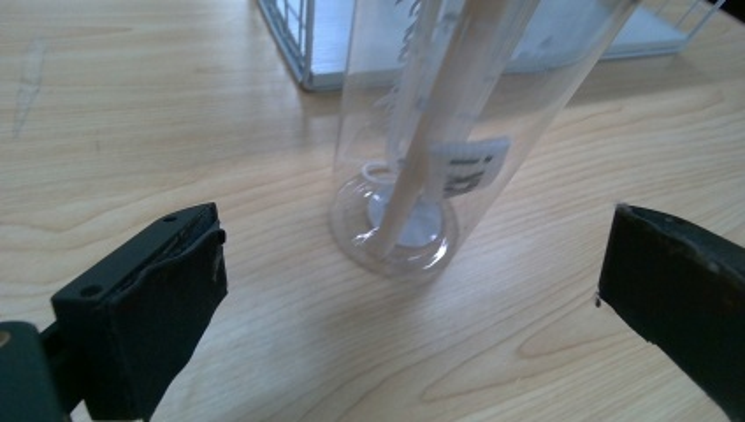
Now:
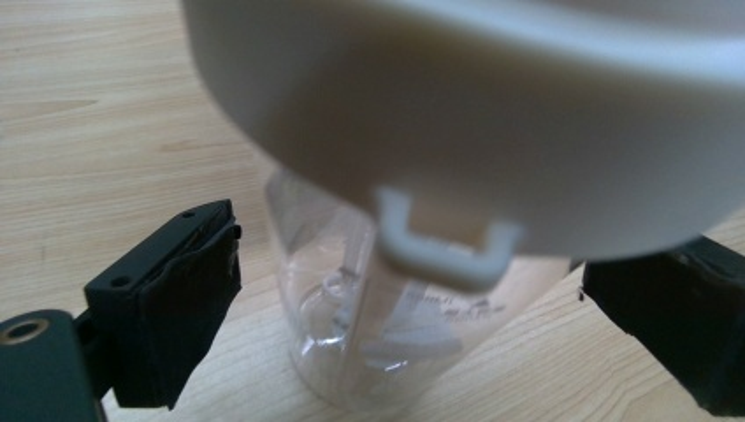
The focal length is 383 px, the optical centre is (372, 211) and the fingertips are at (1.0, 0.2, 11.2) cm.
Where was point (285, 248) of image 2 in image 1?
[333, 146]
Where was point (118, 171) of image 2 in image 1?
[159, 86]
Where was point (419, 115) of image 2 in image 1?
out of view
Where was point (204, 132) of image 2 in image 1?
[235, 60]
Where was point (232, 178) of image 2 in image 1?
[265, 97]
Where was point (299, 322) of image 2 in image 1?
[336, 214]
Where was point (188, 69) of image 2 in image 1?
[214, 8]
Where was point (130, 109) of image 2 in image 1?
[164, 38]
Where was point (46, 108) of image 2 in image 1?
[84, 31]
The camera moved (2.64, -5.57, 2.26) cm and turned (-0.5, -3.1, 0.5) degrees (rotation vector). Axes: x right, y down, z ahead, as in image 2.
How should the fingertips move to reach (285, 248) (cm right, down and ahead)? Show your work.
Same point in image 1: (333, 146)
Lens distortion: small
Without the rotation = (333, 146) rotated by (0.5, 3.1, -0.5) degrees = (353, 143)
Disparity in y = 143 - 248 = -105 px
Pixels from centre = 143 - 211 = -68 px
Depth = (focal length * move down - pixels from centre * move ahead) / disparity = (383 * (-5.57) - (-68) * 2.26) / (-105) = (-2133.31 - (-153.68)) / (-105) = -1979.63 / (-105) = 18.9 cm
Right of the camera = (x - centre x) * depth / focal length = (285 - 372) * 18.9 / 383 = -4.3 cm
Down from the camera = (y - centre y) * depth / focal length = (248 - 211) * 18.9 / 383 = 1.8 cm
From the fingertips = (right, down, depth) - fingertips = (-4.3, 1.8, 18.9) - (1.0, 0.2, 11.2) = (-5.3, 1.6, 7.7) cm
Would closing now pinch that exact spot? no
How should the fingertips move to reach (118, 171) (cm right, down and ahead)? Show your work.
Same point in image 1: (159, 86)
Lens distortion: small
Without the rotation = (159, 86) rotated by (0.5, 3.1, -0.5) degrees = (184, 88)
Disparity in y = 88 - 171 = -83 px
Pixels from centre = 88 - 211 = -123 px
Depth = (focal length * move down - pixels from centre * move ahead) / disparity = (383 * (-5.57) - (-123) * 2.26) / (-83) = (-2133.31 - (-277.98)) / (-83) = -1855.33 / (-83) = 22.4 cm
Right of the camera ~ -15.1 cm
Down from the camera ~ -2.4 cm
From the fingertips = (right, down, depth) - fingertips = (-15.1, -2.4, 22.4) - (1.0, 0.2, 11.2) = (-16.1, -2.6, 11.2) cm
Would closing now pinch that exact spot? no
